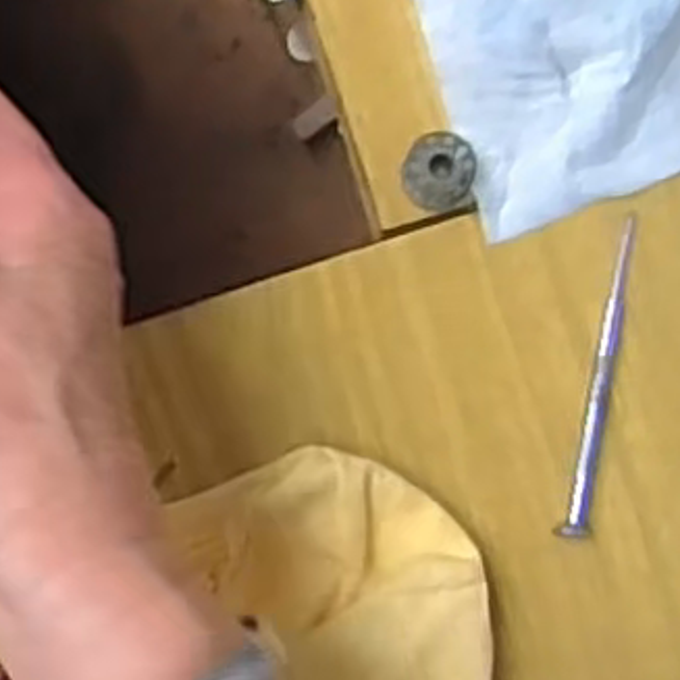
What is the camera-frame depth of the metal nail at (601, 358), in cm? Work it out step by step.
Edge pixels: (635, 223), (570, 540)
Physical span across the view: about 9.5 cm
Apparent span = sqrt((635 - 570)^2 + (540 - 223)^2) = 324 px
Focal length: about 1350 px
Depth = focal length * physical span / apparent span = 1350 * 9.5 / 324 = 39.6 cm
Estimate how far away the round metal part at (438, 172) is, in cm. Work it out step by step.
Edge pixels: (438, 130), (438, 215)
Physical span across the view: about 2.5 cm
Apparent span = 215 - 130 = 85 px
Depth = focal length * physical span / apparent span = 1350 * 2.5 / 85 = 39.7 cm
